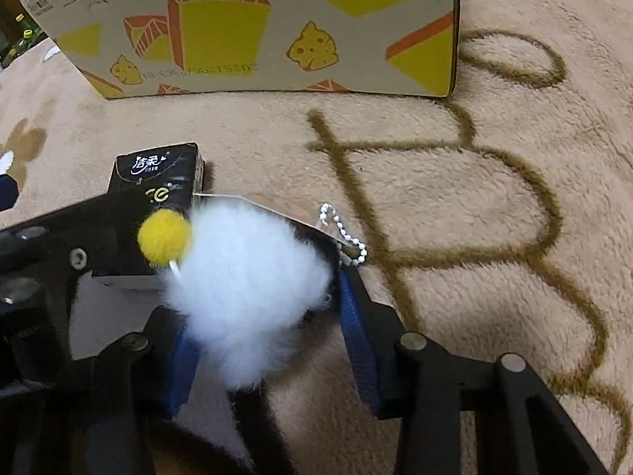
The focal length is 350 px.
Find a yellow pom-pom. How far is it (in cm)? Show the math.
Pixel: (164, 236)
Edges: (149, 262), (178, 212)
Size in the image = sqrt((178 - 149)^2 + (262 - 212)^2) = 58 px
True size: about 1.6 cm
Distance = focal length * true size / size in the image = 350 * 1.6 / 58 = 9.7 cm
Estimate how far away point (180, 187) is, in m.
0.14
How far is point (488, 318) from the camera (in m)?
0.10
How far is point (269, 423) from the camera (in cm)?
10.4
